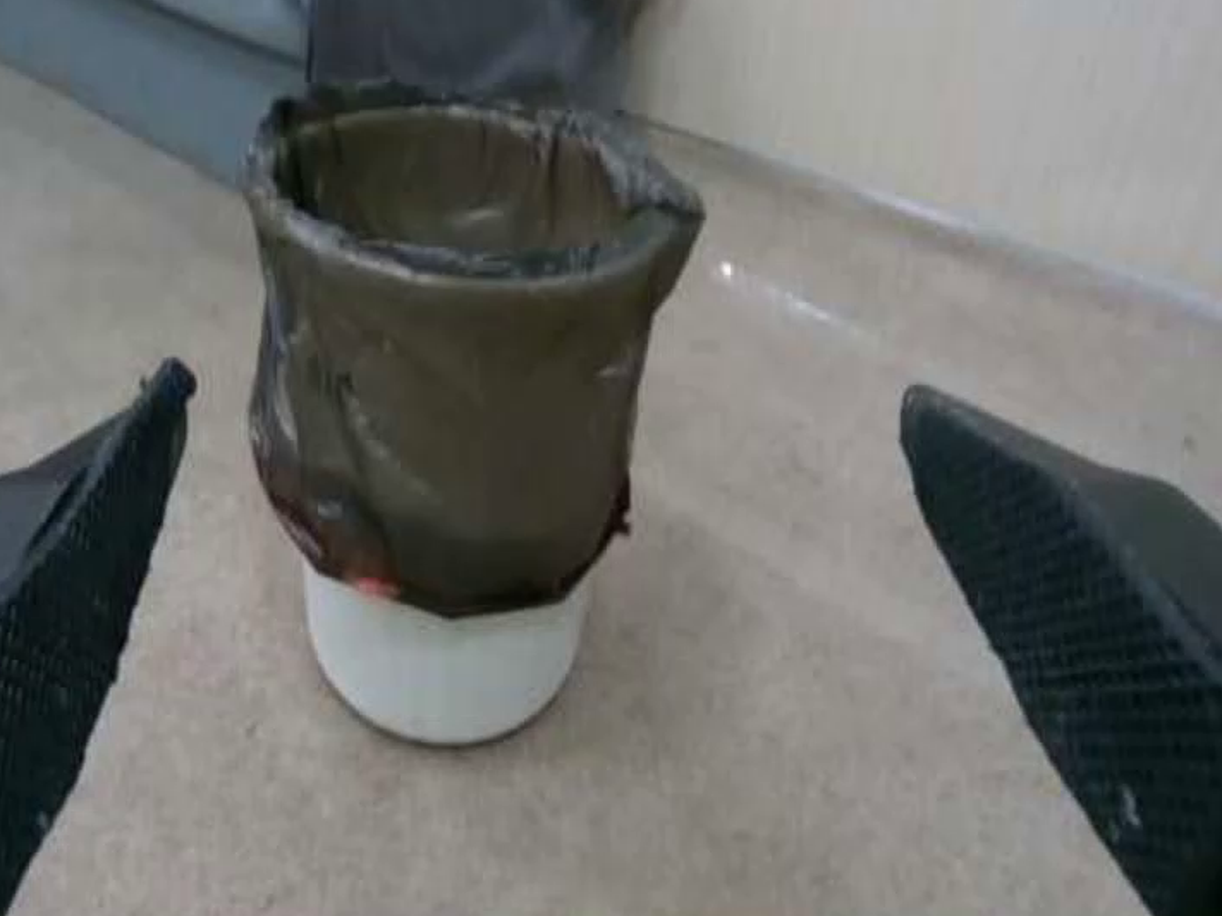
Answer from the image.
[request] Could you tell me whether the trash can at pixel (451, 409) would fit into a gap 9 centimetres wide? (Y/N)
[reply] N
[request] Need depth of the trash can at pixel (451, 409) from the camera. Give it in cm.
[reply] 42.3
